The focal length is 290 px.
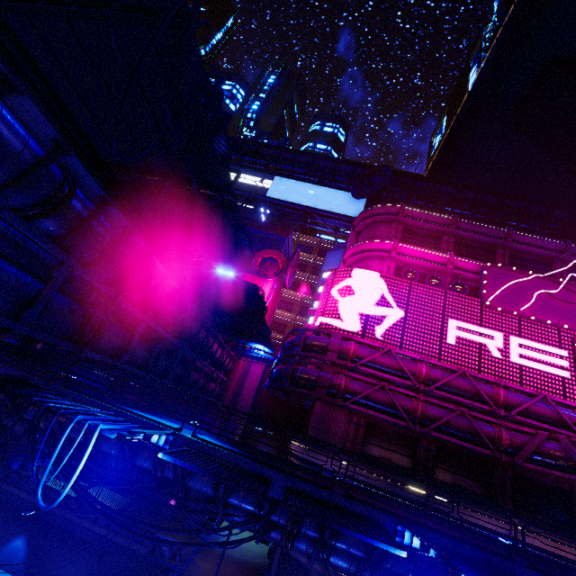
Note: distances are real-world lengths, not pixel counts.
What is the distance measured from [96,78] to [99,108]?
2.57 ft

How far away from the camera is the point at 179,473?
30.9ft

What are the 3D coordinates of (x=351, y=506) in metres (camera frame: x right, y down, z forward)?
(1.90, 6.54, 8.63)

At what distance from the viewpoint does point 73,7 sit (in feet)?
15.4

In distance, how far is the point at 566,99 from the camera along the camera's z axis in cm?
3888

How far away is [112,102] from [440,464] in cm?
2606

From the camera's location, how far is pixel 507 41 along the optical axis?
139ft

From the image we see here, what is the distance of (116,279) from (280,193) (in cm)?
3071

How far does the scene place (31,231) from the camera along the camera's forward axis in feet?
23.9

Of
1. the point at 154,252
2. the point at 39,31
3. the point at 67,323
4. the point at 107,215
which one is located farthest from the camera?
the point at 154,252

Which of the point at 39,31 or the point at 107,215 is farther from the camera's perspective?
the point at 107,215

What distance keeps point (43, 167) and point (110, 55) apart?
11.5ft

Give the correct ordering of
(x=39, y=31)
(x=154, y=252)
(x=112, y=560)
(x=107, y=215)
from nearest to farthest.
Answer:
(x=39, y=31) → (x=107, y=215) → (x=154, y=252) → (x=112, y=560)

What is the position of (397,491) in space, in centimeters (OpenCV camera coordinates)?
(707, 1317, 1861)

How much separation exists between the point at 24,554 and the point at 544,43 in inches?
2896

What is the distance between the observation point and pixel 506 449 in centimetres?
1755

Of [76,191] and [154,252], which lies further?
[154,252]

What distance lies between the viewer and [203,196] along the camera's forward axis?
27.6 ft

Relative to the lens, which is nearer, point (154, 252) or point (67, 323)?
point (67, 323)

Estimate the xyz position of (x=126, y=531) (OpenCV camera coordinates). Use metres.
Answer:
(-5.62, 8.47, 10.02)

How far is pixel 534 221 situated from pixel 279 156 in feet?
111

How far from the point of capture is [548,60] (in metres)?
39.2

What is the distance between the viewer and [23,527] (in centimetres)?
1903
